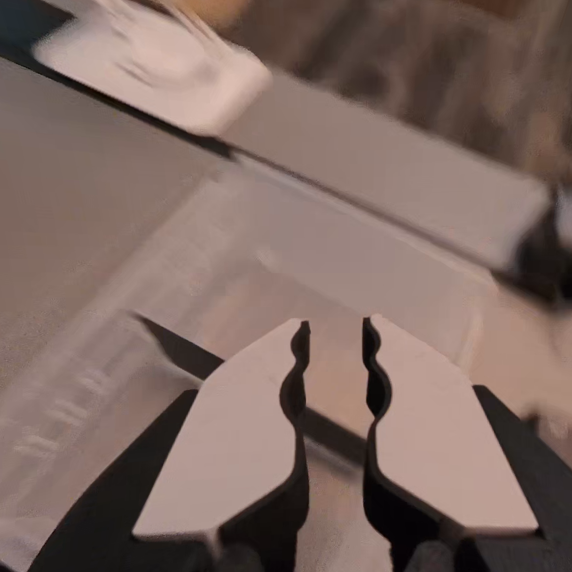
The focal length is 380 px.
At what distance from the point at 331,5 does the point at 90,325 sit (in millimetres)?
2504

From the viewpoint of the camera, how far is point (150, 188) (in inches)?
17.37

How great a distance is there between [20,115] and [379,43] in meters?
2.036

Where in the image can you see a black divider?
(182, 353)

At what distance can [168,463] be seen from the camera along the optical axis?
0.245 feet

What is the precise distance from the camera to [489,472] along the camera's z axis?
2.48 inches

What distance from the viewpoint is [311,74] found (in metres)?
1.893

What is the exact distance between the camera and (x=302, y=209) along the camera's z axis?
31.6 cm

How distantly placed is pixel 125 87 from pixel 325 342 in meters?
0.397

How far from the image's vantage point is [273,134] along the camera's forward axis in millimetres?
498

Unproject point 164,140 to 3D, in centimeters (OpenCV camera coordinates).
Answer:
(-12.8, -15.4, 48.2)

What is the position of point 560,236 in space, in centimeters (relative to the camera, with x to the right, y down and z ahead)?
(26.9, -4.6, 34.5)

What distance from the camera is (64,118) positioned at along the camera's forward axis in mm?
493

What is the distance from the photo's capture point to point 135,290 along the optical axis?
0.869ft

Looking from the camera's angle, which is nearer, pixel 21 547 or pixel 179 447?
pixel 179 447

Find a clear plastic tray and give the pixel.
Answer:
(85, 372)

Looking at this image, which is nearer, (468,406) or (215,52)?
(468,406)

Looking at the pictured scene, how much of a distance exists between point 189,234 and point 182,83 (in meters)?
0.323
